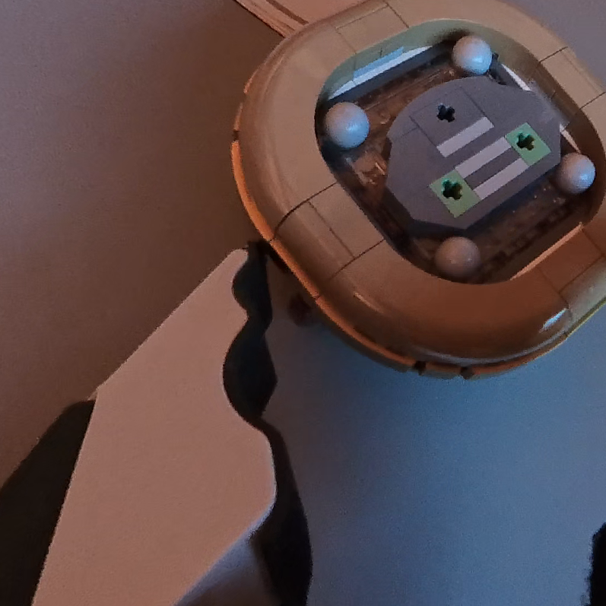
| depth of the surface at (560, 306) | 12.4cm |
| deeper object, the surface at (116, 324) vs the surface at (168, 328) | the surface at (116, 324) |
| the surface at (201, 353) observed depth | 10.4cm |
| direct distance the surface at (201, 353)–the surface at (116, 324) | 7.9cm |
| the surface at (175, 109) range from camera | 19.8cm |
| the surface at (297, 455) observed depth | 16.7cm |
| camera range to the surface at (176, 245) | 18.4cm |
